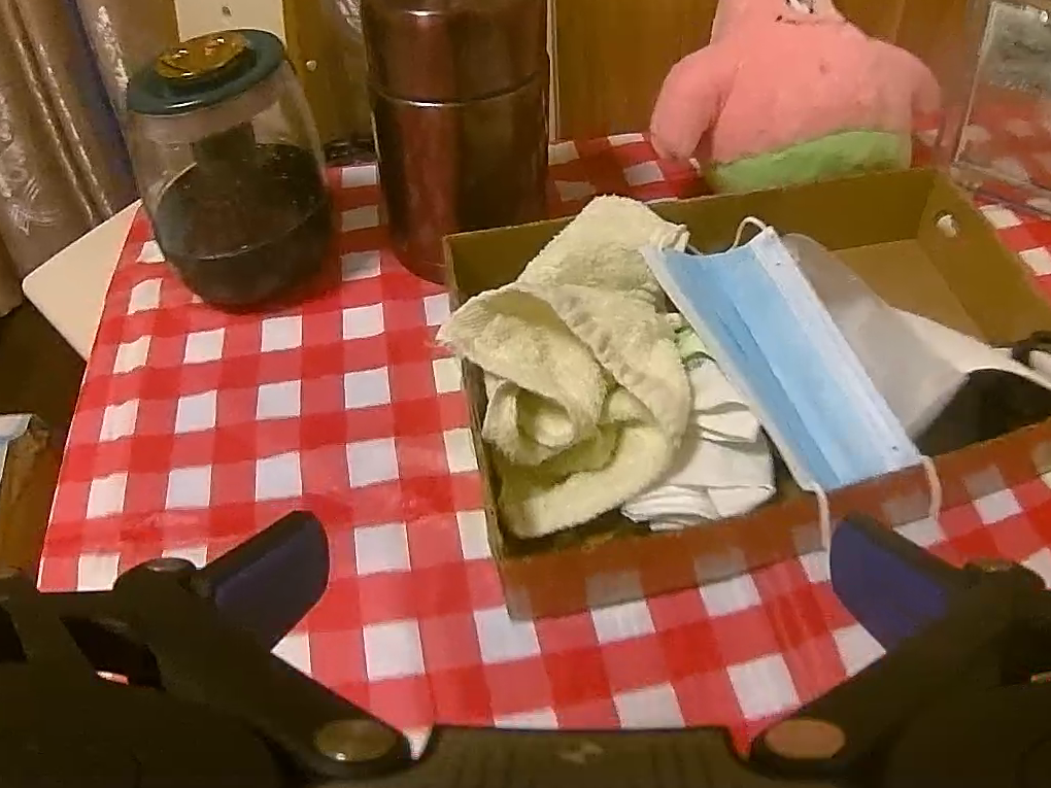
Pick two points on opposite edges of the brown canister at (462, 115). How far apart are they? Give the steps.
Real size ≈ 10.3 cm
Opposite edges: (374, 123), (547, 108)
Size in pixels = √((547 - 374)² + (123 - 108)²) = 174 px
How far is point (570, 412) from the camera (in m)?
0.335
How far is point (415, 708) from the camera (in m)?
0.308
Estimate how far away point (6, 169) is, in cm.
130.8
